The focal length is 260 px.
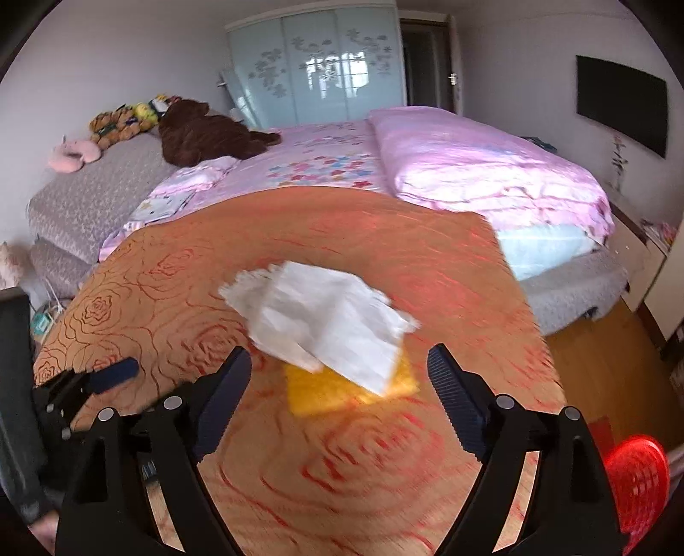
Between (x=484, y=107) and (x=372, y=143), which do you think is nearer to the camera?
(x=372, y=143)

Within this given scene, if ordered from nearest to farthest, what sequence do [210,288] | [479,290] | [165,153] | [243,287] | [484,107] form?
1. [243,287]
2. [479,290]
3. [210,288]
4. [165,153]
5. [484,107]

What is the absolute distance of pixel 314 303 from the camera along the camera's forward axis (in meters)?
0.149

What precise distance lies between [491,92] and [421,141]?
293.2 centimetres

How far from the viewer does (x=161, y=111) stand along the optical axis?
1.269 m

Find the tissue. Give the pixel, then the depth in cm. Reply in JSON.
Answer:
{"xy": [325, 317], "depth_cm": 14.2}

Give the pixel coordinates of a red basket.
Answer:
[637, 483]

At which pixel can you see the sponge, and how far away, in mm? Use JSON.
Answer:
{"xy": [325, 391], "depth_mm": 144}

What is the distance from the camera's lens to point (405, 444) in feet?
0.428

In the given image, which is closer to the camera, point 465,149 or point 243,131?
point 465,149

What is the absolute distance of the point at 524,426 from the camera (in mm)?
55

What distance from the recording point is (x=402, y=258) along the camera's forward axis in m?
0.260

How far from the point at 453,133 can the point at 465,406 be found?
100.7cm

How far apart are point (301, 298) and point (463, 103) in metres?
4.315

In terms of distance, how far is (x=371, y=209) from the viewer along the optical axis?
13.89 inches

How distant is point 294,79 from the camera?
8.786ft

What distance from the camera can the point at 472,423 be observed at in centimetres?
6.8

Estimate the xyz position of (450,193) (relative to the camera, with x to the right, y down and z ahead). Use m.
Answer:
(0.266, -0.210, 0.570)

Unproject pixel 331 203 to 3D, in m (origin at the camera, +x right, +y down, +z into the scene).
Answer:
(-0.012, -0.116, 0.384)

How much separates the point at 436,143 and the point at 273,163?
762 mm
